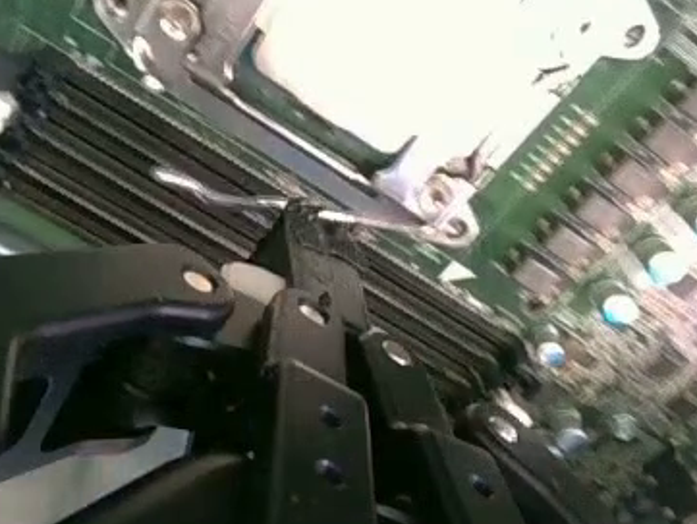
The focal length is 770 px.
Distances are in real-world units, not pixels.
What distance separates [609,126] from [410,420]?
103mm

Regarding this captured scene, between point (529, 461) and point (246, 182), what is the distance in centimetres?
9.5

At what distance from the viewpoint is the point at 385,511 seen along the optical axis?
94 millimetres

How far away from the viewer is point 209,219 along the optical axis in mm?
184

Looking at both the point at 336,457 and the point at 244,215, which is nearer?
the point at 336,457

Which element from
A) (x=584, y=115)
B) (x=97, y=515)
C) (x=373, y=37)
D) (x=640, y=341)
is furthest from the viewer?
(x=640, y=341)

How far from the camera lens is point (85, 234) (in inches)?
7.20

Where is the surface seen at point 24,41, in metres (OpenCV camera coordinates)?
(-0.070, -0.048, 0.161)

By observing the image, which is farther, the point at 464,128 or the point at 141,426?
the point at 464,128

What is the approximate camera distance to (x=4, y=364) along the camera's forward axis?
74mm

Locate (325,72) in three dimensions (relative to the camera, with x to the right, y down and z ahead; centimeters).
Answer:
(-0.5, -3.9, 16.2)

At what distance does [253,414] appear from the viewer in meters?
0.094

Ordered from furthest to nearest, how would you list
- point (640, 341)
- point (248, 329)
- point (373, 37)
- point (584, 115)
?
1. point (640, 341)
2. point (584, 115)
3. point (373, 37)
4. point (248, 329)

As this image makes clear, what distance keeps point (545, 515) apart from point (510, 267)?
0.097 meters

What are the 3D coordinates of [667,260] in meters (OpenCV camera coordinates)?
(0.075, 0.000, 0.192)

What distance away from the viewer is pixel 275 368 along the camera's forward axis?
0.099 meters

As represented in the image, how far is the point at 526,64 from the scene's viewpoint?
6.60 inches

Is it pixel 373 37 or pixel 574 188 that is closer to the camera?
pixel 373 37

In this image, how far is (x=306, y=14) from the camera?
6.15 inches

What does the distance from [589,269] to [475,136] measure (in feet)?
0.167

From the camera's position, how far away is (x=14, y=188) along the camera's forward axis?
174mm

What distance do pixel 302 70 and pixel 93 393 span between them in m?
0.088

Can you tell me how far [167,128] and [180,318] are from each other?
0.082m
